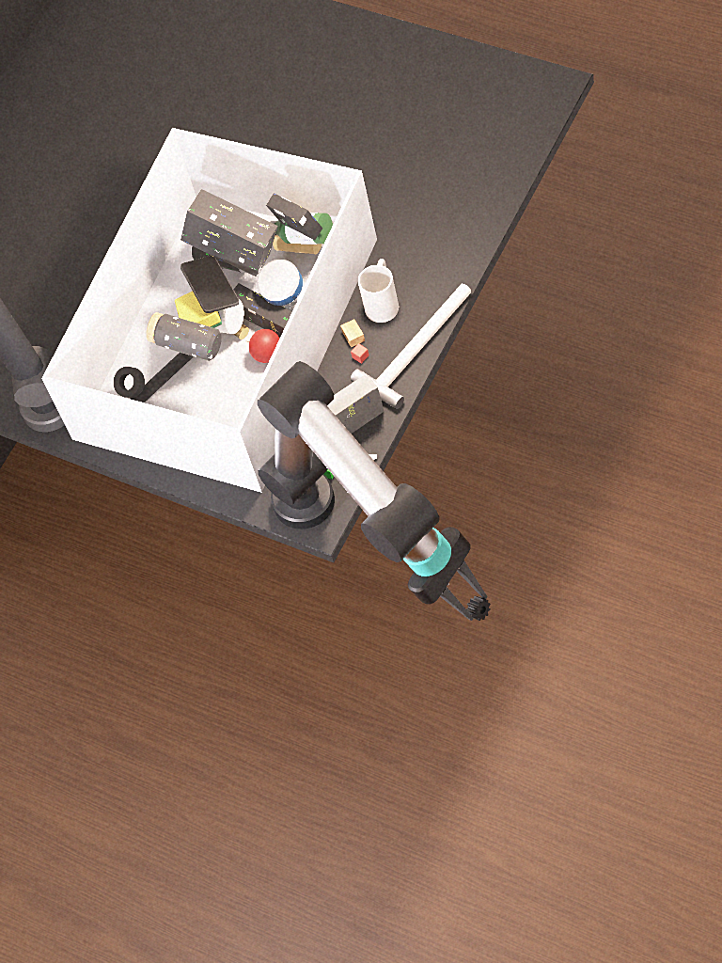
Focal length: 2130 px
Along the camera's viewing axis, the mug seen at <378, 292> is 403 cm out.
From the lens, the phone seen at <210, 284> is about 402 cm away.
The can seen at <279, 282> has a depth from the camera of 408 cm.
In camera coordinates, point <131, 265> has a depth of 411 cm.
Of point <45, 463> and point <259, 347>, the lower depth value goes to point <259, 347>.
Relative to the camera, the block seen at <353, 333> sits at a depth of 408 cm.
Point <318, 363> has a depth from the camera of 407 cm.
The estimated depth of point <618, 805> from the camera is 449 cm.
